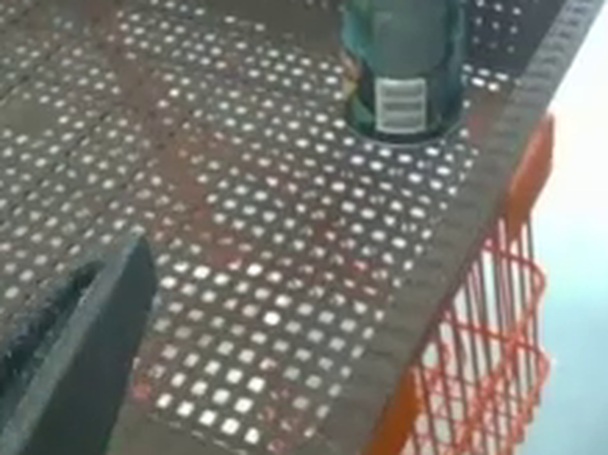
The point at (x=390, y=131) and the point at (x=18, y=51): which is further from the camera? The point at (x=18, y=51).
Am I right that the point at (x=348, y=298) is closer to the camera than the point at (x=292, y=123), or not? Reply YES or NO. YES.
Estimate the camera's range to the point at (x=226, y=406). 36.1 cm.
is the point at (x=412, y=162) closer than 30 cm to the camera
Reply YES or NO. NO.
